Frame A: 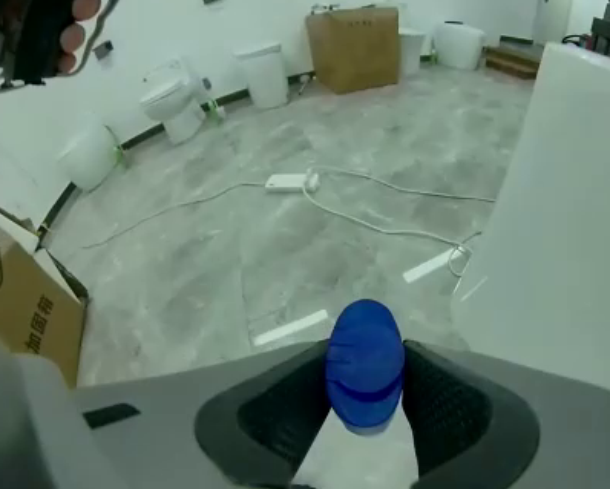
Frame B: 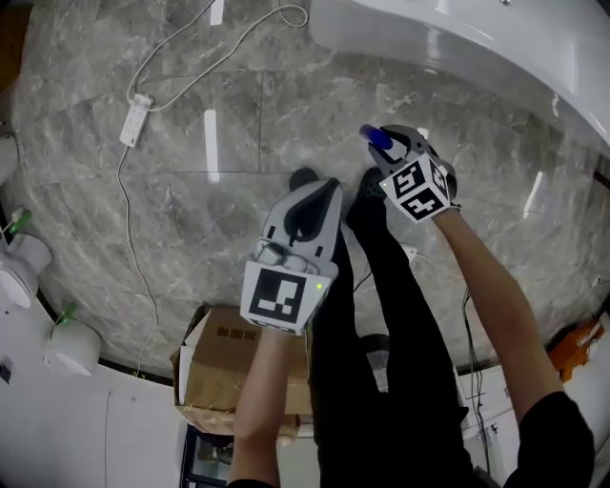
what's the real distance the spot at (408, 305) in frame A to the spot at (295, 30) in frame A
Approximately 259.8 cm
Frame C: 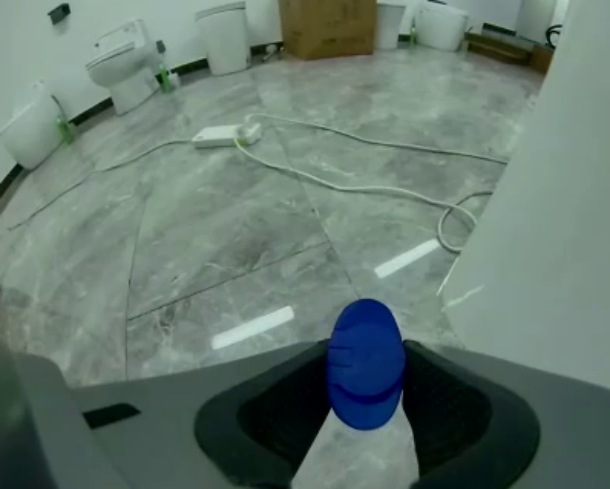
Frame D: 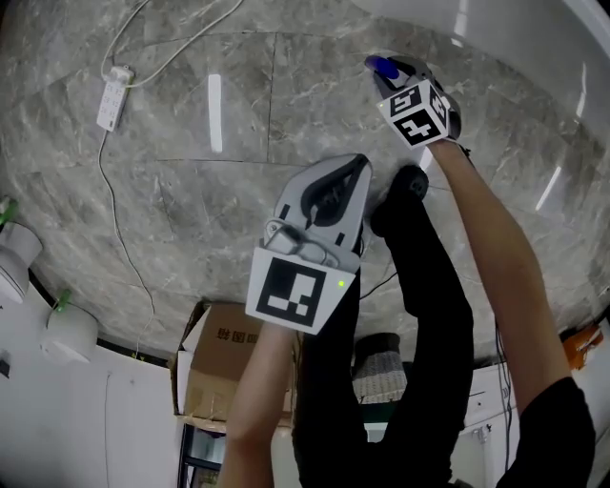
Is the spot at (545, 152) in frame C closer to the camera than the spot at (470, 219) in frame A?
Yes
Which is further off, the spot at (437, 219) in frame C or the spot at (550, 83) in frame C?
The spot at (437, 219) in frame C
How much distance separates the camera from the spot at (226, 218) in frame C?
Approximately 50.5 cm
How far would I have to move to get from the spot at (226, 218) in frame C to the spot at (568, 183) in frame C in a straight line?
Approximately 54.4 cm
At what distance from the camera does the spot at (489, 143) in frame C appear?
Approximately 52.6 cm
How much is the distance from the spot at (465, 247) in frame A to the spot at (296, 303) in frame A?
Approximately 53.0 cm
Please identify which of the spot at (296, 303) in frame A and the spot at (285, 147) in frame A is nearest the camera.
The spot at (296, 303) in frame A
